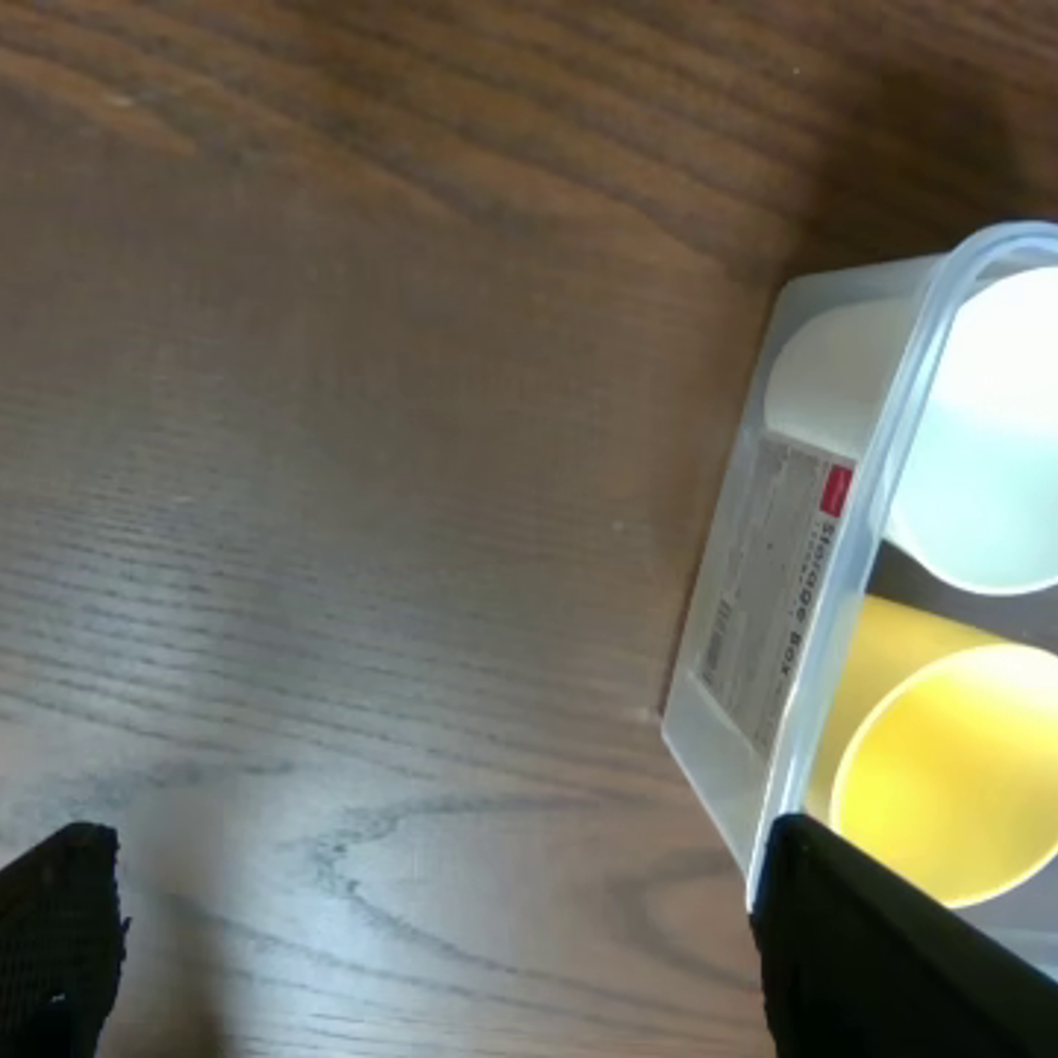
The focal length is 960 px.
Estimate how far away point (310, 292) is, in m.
0.280
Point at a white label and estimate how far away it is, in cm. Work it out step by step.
Location: (786, 527)
Opposite edges: (732, 719), (808, 451)
Size in the image = √((808 − 732)² + (719 − 451)²) = 279 px
Real size ≈ 7.8 cm
Distance = focal length × real size / size in the image = 960 × 7.8 / 279 = 26.8 cm
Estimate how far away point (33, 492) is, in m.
0.285
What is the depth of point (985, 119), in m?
0.291
